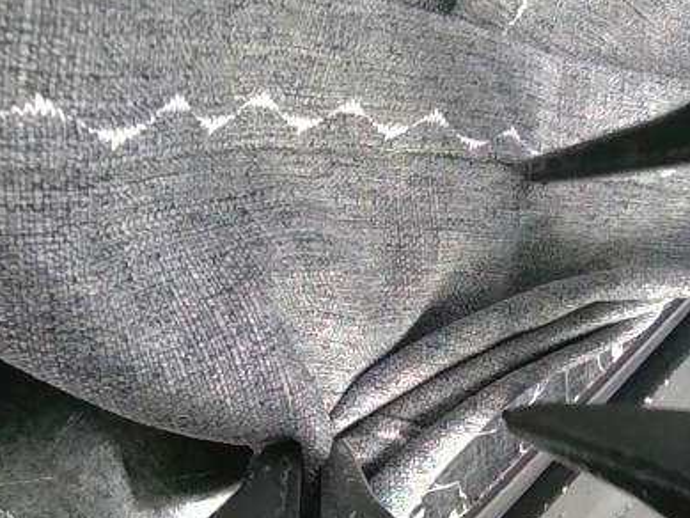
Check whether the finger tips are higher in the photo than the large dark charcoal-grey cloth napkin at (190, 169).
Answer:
No
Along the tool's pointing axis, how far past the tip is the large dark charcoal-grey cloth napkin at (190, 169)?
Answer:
Approx. 0.6 inches
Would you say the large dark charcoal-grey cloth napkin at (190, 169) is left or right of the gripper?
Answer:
Left
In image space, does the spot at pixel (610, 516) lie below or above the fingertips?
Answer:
Below
